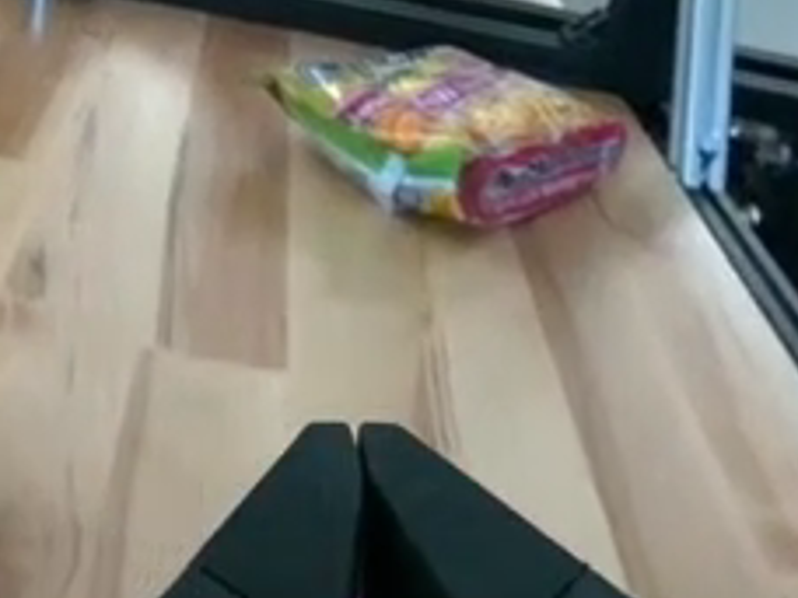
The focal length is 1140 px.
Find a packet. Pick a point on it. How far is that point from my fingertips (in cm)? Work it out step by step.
Where the fingertips would meet: pixel (368, 480), depth: about 11.0 cm
Packet: pixel (470, 145), depth: about 41.5 cm
Ahead = object depth - fingertip depth = 41.5 - 11.0 = 30.5 cm
Right of the fingertips: about 6.6 cm
Down from the fingertips: about -6.9 cm
Straight-line distance = sqrt(ahead^2 + right^2 + down^2) = sqrt(30.5^2 + 6.6^2 + (-6.9)^2) = 32.0 cm
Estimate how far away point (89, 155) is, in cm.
43.1
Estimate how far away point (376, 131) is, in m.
0.433
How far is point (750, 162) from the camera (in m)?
0.623
